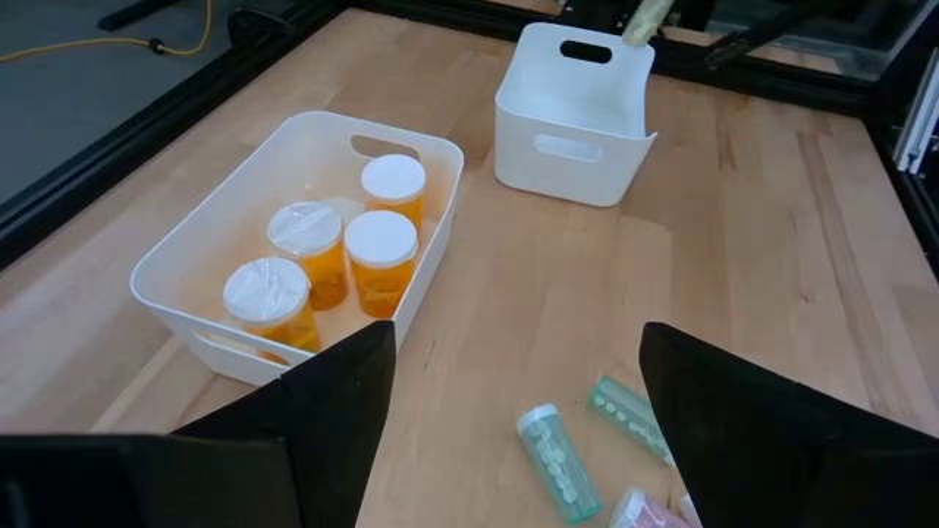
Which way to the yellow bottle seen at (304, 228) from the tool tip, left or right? left
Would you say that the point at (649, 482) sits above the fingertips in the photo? no
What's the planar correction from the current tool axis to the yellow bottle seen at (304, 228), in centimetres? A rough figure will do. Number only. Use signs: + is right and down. (-12, 2)
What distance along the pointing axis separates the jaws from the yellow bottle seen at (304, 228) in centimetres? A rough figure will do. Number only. 20
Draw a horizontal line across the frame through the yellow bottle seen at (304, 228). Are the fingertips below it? yes
